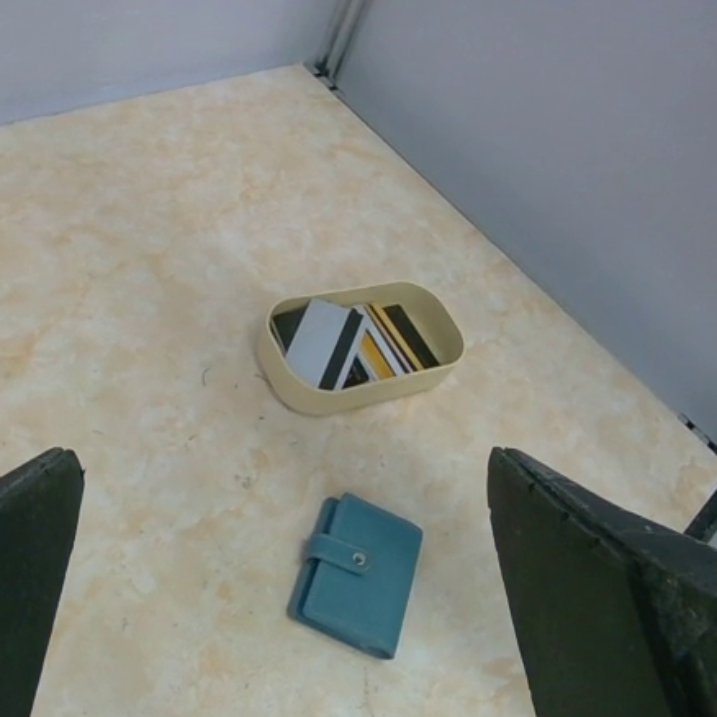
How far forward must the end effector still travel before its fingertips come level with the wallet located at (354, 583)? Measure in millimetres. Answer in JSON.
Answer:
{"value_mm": 131}
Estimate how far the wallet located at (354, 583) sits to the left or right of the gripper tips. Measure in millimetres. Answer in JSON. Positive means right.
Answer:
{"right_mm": 52}
